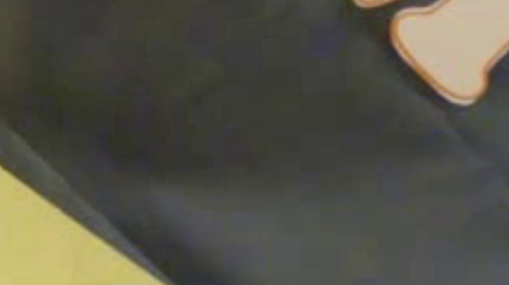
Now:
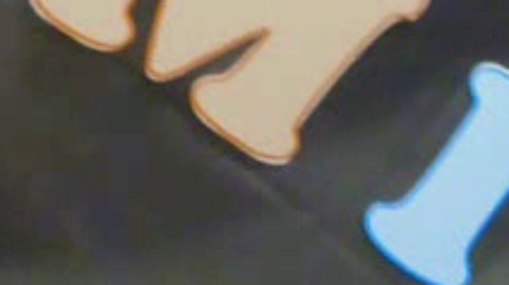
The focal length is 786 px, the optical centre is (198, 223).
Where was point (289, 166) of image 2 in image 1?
[473, 108]
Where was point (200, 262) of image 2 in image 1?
[375, 197]
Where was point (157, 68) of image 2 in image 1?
out of view
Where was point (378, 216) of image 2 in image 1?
out of view
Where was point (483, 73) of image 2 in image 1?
out of view
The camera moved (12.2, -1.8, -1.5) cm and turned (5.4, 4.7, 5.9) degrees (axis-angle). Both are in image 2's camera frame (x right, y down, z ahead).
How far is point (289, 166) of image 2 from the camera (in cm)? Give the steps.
In image 1: (473, 108)
Lens distortion: too large to triangulate
Estimated depth ≈ 86.1 cm
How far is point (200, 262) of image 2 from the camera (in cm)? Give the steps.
In image 1: (375, 197)
Lens distortion: too large to triangulate
Estimated depth ≈ 88.2 cm
